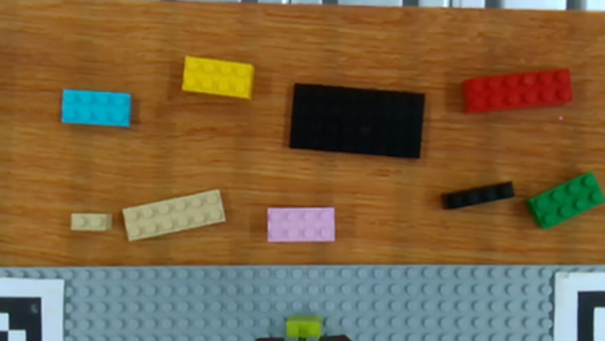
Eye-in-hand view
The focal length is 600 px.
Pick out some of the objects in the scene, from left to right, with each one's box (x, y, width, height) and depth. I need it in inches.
blue toy brick: [61, 90, 70, 37], 11.7 in
beige toy brick: [71, 213, 41, 18], 11.6 in
beige toy brick: [123, 190, 103, 51], 11.6 in
yellow toy brick: [183, 56, 71, 44], 11.4 in
pink toy brick: [267, 207, 68, 35], 11.4 in
thin black toy brick: [290, 84, 135, 75], 11.6 in
thin black toy brick: [442, 182, 72, 27], 11.3 in
red toy brick: [463, 70, 109, 44], 11.3 in

